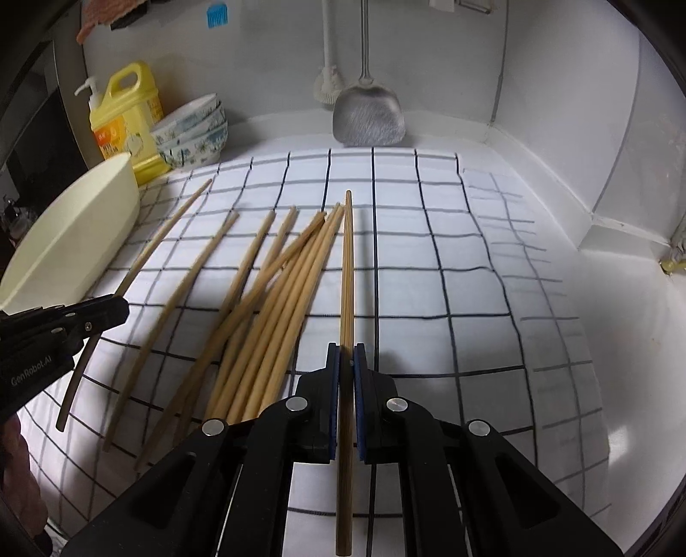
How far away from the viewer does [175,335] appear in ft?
0.522

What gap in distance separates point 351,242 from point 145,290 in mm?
185

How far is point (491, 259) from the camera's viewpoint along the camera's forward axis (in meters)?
0.189

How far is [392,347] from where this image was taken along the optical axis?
15.1 centimetres

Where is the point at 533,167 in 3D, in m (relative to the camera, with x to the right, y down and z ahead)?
(0.255, -0.168, 0.259)

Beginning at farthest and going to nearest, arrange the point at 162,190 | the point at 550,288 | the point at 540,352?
the point at 162,190 → the point at 550,288 → the point at 540,352

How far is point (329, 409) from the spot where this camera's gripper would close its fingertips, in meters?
0.055

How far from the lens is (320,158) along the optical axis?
26.7cm

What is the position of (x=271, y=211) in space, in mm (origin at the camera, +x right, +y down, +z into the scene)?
(-69, -76, 235)

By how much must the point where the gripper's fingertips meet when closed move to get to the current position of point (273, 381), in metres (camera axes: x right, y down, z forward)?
(-0.040, 0.013, 0.007)

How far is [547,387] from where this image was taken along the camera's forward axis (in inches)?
4.89

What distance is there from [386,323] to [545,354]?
4.55 inches

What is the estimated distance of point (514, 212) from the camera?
0.740 feet

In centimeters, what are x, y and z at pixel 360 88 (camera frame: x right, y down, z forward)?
(2.0, -26.1, 26.5)

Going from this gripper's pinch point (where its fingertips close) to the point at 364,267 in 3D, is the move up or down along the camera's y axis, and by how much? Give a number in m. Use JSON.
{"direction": "up", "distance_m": 0.055}

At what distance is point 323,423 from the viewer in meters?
0.068

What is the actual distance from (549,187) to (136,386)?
1.499ft

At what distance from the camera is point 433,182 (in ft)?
0.810

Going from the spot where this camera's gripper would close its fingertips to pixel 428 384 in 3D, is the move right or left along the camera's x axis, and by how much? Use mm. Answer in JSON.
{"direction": "right", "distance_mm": 46}

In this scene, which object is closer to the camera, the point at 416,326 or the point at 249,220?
the point at 416,326

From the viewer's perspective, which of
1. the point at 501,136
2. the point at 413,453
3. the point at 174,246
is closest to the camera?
the point at 413,453

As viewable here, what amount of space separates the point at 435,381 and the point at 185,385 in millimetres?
150

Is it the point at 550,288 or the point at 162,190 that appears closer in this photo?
the point at 550,288

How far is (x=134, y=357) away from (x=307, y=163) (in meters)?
0.255

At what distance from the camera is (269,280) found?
18.5 centimetres

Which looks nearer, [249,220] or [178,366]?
[178,366]

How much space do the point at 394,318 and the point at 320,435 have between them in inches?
4.29
